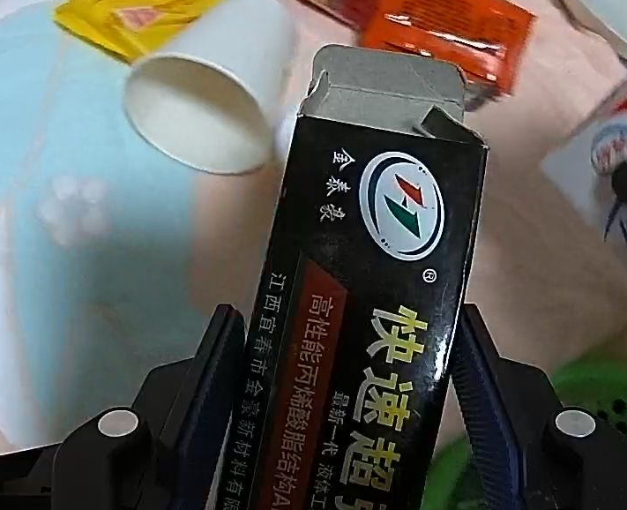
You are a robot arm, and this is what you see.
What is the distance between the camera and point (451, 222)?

10.6 centimetres.

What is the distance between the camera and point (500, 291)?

28.0 centimetres.

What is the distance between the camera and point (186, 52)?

21.6 centimetres.

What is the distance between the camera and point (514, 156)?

33.3 centimetres.

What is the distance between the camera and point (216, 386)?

9.8 centimetres.

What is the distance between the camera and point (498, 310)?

27.4 centimetres.

